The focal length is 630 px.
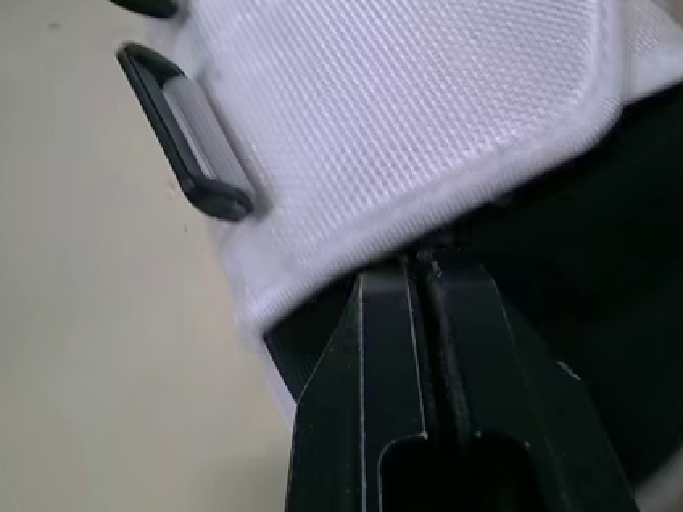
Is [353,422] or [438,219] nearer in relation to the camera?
[353,422]

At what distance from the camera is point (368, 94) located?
103 millimetres

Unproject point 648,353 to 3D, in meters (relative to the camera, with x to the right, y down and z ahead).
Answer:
(0.046, 0.015, 0.093)

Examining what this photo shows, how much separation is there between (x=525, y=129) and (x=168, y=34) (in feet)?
0.27

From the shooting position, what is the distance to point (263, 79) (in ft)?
0.38

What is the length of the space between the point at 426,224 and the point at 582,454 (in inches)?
1.68

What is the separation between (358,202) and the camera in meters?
0.10

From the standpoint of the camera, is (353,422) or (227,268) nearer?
(353,422)

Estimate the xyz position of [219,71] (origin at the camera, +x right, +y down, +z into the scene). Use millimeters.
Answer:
(-23, -36, 121)

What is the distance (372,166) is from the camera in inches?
3.87

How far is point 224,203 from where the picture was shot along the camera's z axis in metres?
0.10

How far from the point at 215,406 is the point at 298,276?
0.125 feet

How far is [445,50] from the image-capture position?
0.331 feet

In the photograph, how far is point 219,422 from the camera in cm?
12.0

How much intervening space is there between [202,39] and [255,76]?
19mm

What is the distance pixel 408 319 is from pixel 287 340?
30mm

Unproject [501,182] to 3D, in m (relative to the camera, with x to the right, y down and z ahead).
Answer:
(0.024, -0.011, 0.092)

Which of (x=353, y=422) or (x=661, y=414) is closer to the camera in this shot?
(x=353, y=422)

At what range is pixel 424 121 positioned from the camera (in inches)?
3.85

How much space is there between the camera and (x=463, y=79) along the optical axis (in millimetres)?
98

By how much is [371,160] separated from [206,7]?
0.182 ft
